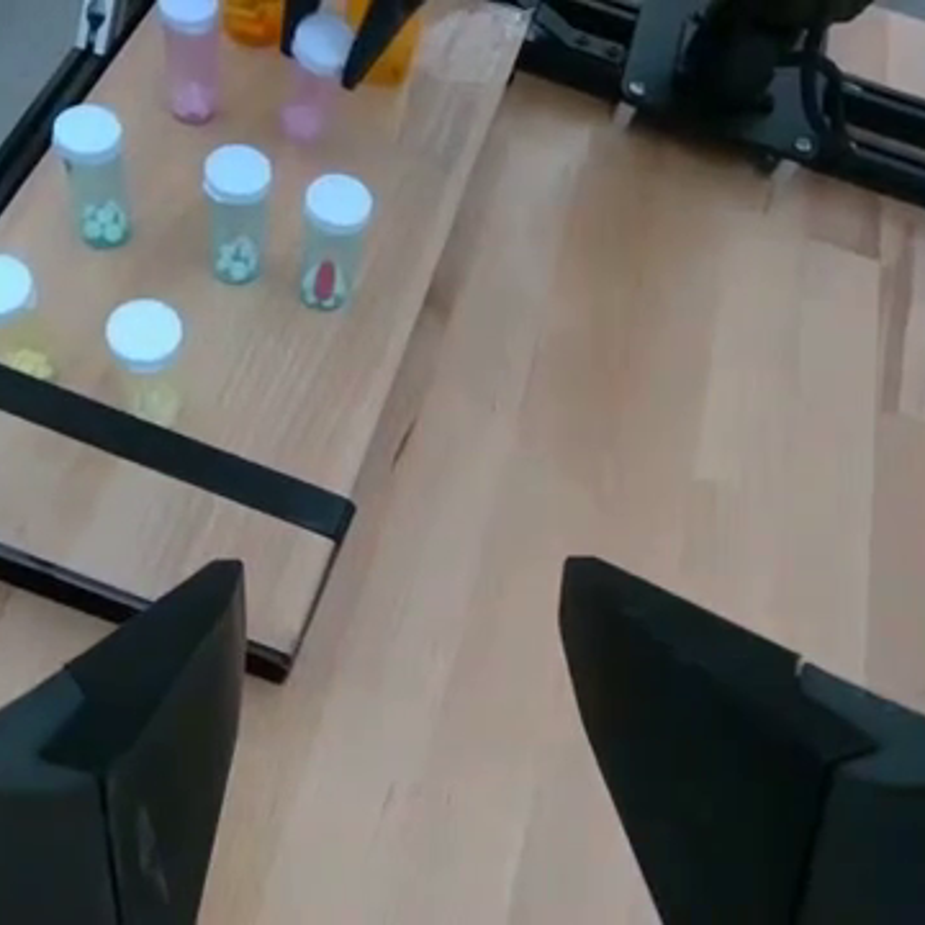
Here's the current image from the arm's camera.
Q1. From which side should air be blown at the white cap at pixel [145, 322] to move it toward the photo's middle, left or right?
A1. Left.

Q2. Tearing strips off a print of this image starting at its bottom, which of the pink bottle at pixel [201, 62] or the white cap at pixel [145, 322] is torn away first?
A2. The white cap.

